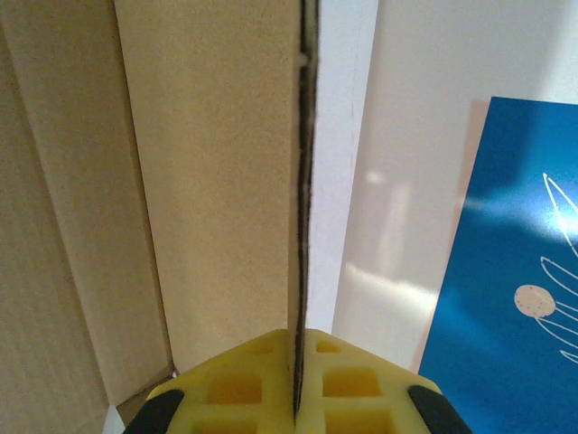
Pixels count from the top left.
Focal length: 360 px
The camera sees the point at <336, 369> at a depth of 7.1 cm.
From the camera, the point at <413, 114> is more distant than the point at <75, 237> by 18.1 cm.
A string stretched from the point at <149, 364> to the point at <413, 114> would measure 34.6 cm.
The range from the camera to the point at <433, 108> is 36.6 cm.
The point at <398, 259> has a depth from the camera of 44.4 cm.
